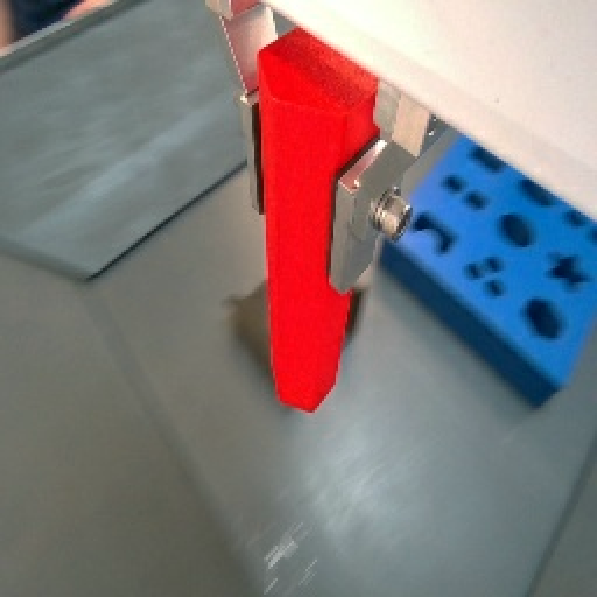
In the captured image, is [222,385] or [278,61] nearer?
[278,61]

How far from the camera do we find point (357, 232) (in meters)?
0.118

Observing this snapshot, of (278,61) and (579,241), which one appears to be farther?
(579,241)

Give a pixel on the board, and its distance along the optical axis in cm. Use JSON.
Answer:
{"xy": [502, 271], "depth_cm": 42.6}

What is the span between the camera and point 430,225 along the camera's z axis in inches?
18.42

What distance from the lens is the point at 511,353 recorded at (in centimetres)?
39.3

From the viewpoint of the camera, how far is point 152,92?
50.2cm

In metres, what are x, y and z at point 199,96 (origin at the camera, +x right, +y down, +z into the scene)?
(-0.136, -0.222, 0.532)

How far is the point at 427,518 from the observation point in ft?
1.185

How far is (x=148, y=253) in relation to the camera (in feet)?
1.636

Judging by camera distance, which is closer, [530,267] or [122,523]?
[122,523]

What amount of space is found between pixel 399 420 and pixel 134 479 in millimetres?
275

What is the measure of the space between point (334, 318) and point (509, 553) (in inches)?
12.59

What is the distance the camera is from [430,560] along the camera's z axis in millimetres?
346

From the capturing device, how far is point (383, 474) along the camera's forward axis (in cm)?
37.9

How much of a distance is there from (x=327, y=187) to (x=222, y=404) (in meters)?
0.329

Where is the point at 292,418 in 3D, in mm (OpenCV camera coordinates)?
(1, 100, 404)

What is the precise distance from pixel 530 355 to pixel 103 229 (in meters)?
0.525
